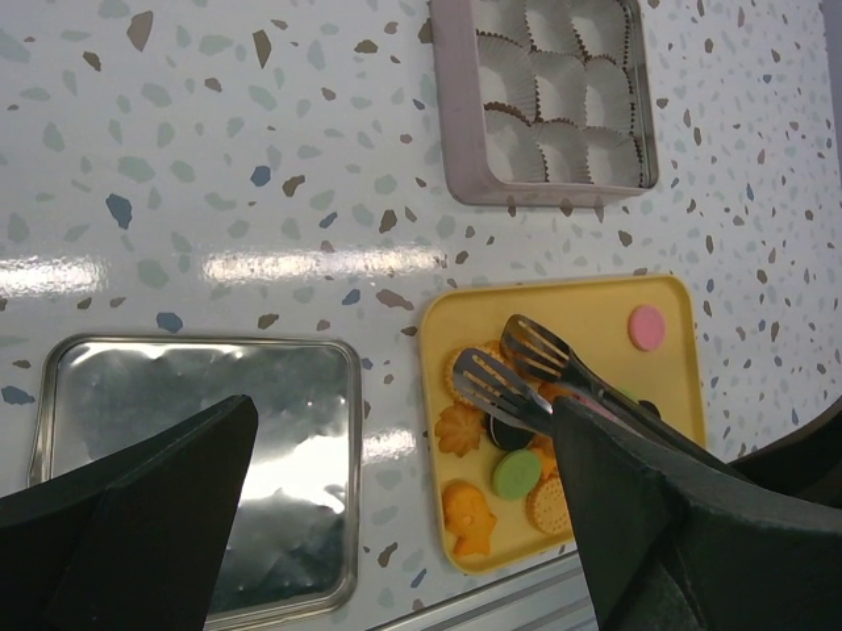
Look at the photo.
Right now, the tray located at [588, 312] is 35.7 cm from the gripper tips.
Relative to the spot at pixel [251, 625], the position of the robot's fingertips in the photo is higher.
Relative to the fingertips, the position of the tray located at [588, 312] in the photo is higher.
